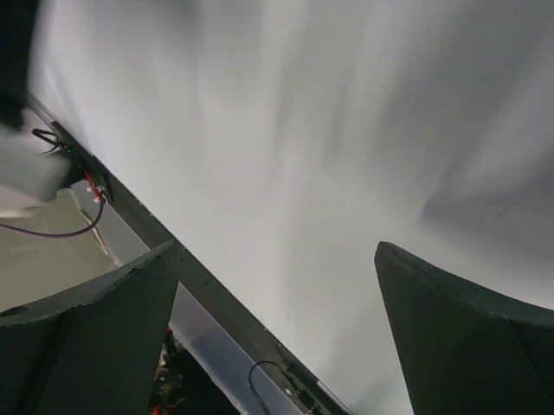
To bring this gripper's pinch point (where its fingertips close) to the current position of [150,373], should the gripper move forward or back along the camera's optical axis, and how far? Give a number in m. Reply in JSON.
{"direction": "back", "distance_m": 0.035}

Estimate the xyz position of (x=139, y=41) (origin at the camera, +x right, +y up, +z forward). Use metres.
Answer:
(-0.111, 0.128, 0.271)

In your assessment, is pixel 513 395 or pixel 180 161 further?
pixel 180 161

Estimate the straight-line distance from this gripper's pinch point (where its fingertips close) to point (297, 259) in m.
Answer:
0.12

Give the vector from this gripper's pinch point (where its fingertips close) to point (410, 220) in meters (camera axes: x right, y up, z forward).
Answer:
(0.068, 0.008, 0.022)

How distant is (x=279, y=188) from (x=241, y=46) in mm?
92

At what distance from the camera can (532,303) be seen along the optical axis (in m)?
0.15

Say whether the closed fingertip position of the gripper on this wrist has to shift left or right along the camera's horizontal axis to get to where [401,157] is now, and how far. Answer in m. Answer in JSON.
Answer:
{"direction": "right", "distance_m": 0.058}

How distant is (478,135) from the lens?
12.9cm

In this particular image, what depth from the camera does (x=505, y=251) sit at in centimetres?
14.4

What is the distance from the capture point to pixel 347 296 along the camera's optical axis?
0.25m

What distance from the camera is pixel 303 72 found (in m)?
0.17

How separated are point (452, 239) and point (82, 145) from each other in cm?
60.9

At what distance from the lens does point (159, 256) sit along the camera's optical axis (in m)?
0.12

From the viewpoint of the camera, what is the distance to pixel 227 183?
0.29 metres

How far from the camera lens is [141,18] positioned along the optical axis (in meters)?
0.25

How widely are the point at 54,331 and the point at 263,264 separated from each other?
25.3 cm

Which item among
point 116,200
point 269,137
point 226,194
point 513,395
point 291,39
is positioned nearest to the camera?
point 513,395

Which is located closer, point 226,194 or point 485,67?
point 485,67

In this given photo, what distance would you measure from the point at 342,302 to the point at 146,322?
17.3cm

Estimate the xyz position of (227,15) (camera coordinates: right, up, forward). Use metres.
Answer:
(-0.029, 0.104, 0.189)

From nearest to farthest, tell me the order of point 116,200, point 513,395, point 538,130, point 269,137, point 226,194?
1. point 513,395
2. point 538,130
3. point 269,137
4. point 226,194
5. point 116,200

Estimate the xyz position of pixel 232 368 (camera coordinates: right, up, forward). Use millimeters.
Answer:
(-83, -299, 601)

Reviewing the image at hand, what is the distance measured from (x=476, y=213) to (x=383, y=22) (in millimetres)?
88

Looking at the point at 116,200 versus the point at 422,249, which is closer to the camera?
the point at 422,249

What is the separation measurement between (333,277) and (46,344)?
202 millimetres

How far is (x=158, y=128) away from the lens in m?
0.33
